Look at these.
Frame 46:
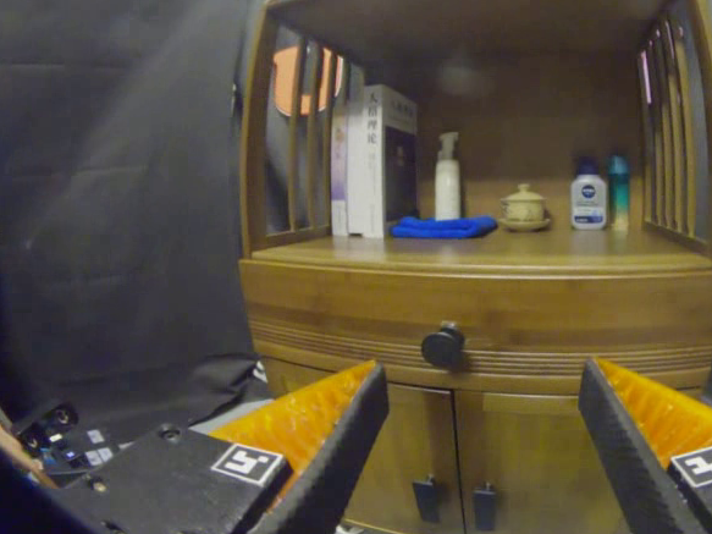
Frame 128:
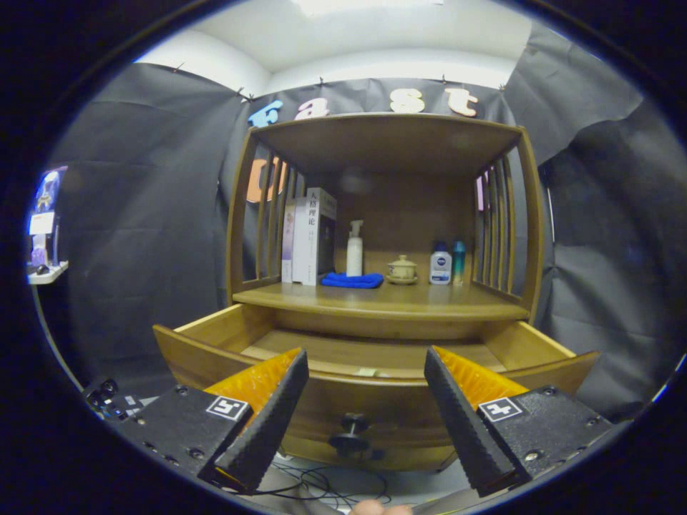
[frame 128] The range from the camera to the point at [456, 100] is 82.5 cm.
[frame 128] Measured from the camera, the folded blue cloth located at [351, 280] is 55.1 cm away.
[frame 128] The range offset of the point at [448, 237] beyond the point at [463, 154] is 19.9 cm.
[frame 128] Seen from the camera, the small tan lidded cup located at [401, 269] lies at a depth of 58.6 cm.
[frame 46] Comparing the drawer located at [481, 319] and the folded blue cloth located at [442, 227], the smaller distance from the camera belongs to the drawer.
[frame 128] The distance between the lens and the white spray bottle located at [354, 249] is 64.3 cm.
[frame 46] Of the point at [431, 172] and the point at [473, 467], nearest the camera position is the point at [473, 467].
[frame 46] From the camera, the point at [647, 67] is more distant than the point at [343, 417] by 28.1 cm.
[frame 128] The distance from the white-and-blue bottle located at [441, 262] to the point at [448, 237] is 9.8 cm.
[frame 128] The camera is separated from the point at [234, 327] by 37.1 cm.
